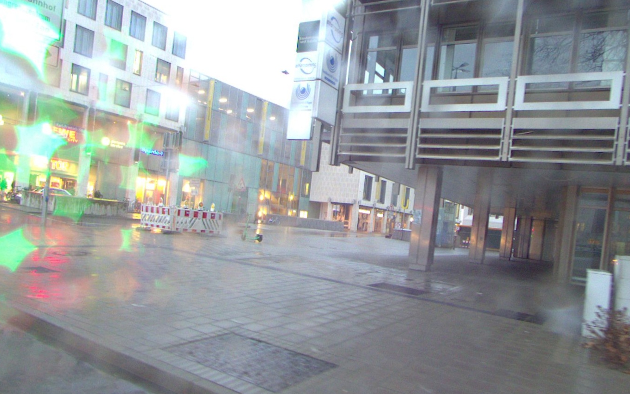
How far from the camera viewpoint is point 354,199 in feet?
245

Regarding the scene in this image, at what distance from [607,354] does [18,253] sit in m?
11.0

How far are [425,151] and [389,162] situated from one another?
46.0 inches

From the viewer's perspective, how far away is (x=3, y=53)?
10174mm

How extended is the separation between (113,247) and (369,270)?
694 centimetres

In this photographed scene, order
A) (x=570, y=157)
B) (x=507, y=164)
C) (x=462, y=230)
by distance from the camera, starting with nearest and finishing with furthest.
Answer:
(x=570, y=157), (x=507, y=164), (x=462, y=230)

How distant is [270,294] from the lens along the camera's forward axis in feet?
25.0

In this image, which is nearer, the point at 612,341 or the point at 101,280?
the point at 612,341

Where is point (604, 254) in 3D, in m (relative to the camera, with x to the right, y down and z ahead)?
(8.87, 1.68, 13.28)

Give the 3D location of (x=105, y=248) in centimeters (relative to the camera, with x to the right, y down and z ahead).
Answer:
(-534, 128, 1216)

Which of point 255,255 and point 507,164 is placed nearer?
point 507,164

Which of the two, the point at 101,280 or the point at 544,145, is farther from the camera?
the point at 544,145

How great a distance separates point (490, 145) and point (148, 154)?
165 ft

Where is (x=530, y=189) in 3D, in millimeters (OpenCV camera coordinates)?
(7827, -281, 16122)

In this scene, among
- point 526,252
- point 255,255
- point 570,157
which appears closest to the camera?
point 570,157

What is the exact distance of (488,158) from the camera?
11438 millimetres

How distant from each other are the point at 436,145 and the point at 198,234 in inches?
498

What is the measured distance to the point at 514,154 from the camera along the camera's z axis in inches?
474

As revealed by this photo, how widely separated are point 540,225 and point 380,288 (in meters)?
27.3

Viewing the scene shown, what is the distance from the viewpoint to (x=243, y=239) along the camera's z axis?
20.5 metres

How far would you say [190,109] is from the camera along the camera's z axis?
5998 centimetres

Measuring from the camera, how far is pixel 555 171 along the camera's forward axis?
11733 mm

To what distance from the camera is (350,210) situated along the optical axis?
260 ft
